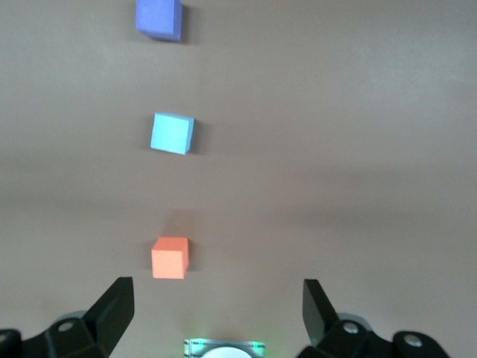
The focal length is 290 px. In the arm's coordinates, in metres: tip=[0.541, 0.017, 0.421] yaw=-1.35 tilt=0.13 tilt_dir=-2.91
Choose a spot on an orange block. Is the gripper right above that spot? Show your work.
Orange block: at (169, 251)
Spot straight below the gripper: (232, 157)
Error right in the picture ≈ -0.125 m
Error up in the picture ≈ -0.178 m
Picture right, in the arm's axes = (cos(yaw), sin(yaw)) = (cos(-1.35), sin(-1.35)) = (0.219, -0.976)
Picture up, in the arm's axes = (-sin(yaw), cos(yaw)) = (0.976, 0.219)
Move = error right · picture right + error up · picture up = -0.125 · (0.219, -0.976) + (-0.178) · (0.976, 0.219) = (-0.201, 0.083) m
Target = tip + move = (0.541, 0.017) + (-0.201, 0.083) = (0.340, 0.100) m
Length of the move = √((-0.201)² + 0.083²) = 0.217 m
Lined up (within 0.02 m)? 0.217 ≥ 0.02, so no
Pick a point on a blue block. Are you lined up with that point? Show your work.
Blue block: at (158, 16)
Spot straight below the gripper: (232, 157)
Error right in the picture ≈ -0.112 m
Error up in the picture ≈ 0.237 m
Picture right, in the arm's axes = (cos(yaw), sin(yaw)) = (cos(-1.35), sin(-1.35)) = (0.219, -0.976)
Picture up, in the arm's axes = (-sin(yaw), cos(yaw)) = (0.976, 0.219)
Move = error right · picture right + error up · picture up = -0.112 · (0.219, -0.976) + 0.237 · (0.976, 0.219) = (0.207, 0.161) m
Target = tip + move = (0.541, 0.017) + (0.207, 0.161) = (0.748, 0.178) m
Length of the move = √(0.207² + 0.161²) = 0.262 m
Lined up (within 0.02 m)? 0.262 ≥ 0.02, so no
